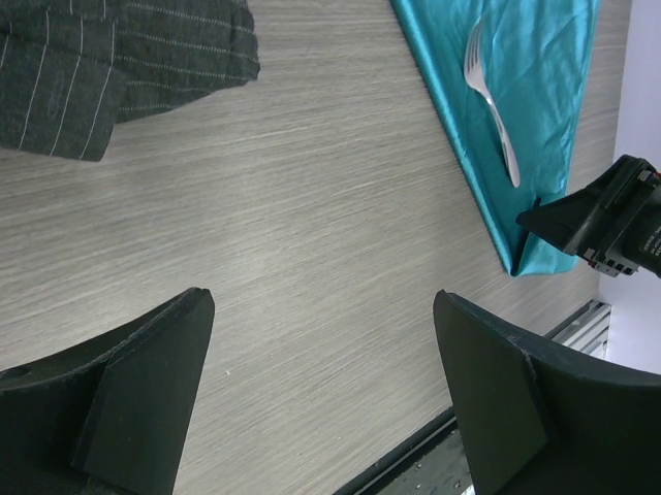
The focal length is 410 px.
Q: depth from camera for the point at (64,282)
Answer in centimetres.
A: 21.7 centimetres
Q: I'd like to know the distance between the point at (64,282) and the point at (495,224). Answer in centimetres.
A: 38.8 centimetres
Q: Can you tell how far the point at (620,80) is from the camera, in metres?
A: 0.561 metres
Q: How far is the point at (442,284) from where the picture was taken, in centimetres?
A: 41.2 centimetres
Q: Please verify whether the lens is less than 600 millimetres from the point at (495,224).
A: yes
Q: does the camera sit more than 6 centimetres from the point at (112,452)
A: yes
